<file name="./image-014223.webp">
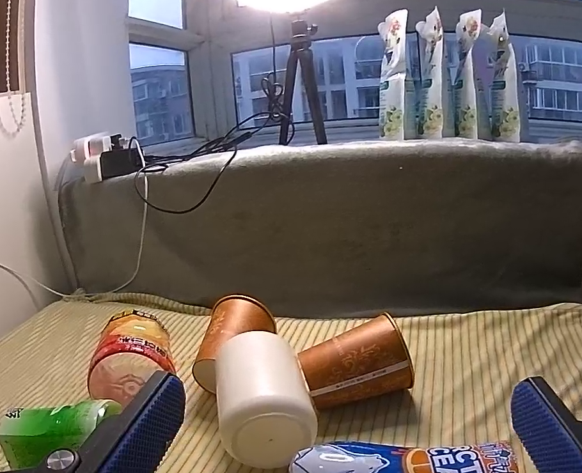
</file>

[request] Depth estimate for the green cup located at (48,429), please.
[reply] 23.1 centimetres
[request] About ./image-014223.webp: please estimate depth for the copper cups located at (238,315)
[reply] 37.0 centimetres
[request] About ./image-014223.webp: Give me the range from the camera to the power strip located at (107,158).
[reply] 58.3 centimetres
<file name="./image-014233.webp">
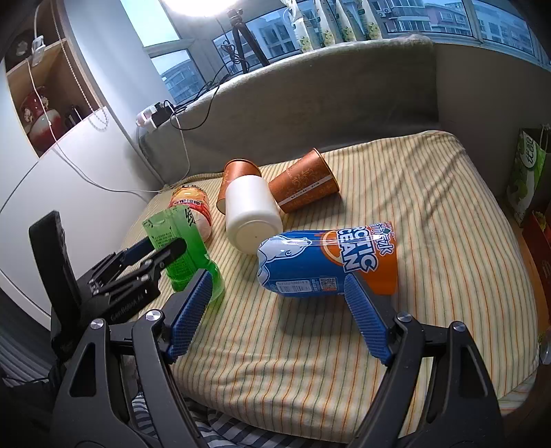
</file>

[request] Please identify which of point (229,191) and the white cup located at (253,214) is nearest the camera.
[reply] The white cup located at (253,214)
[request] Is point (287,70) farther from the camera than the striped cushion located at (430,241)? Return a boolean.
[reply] True
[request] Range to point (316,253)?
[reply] 16.7 centimetres
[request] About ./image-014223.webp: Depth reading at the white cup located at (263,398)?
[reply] 24.2 centimetres
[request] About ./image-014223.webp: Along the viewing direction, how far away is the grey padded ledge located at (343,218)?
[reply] 48.2 centimetres
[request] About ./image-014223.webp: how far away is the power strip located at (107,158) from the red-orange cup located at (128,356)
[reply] 39.9 centimetres
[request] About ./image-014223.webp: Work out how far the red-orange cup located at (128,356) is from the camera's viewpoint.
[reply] 29.6 centimetres
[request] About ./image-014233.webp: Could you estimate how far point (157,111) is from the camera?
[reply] 48.9 centimetres
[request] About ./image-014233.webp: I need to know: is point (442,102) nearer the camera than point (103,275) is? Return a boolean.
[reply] False
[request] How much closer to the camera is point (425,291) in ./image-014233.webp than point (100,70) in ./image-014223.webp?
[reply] 59.5 centimetres
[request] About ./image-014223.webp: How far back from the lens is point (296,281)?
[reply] 52.1 centimetres
